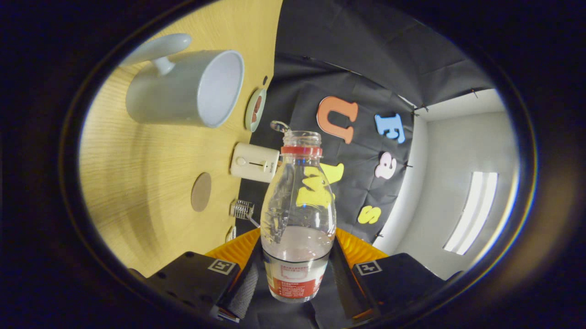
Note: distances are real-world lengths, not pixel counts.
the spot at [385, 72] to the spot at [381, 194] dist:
1161mm
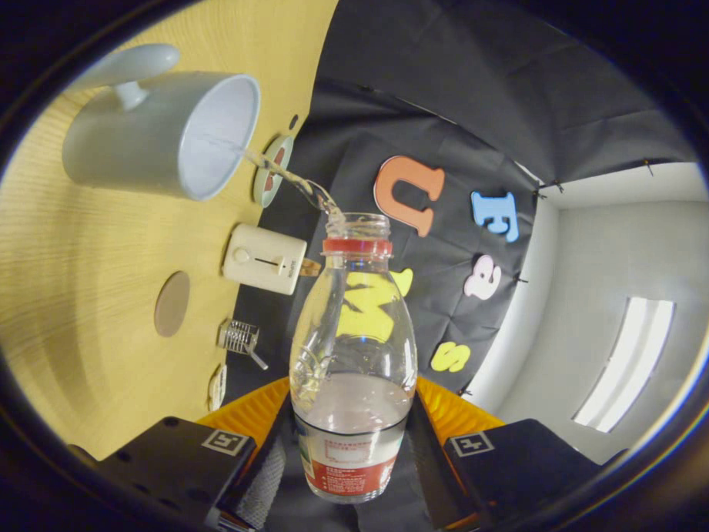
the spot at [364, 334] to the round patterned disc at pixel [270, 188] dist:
582mm
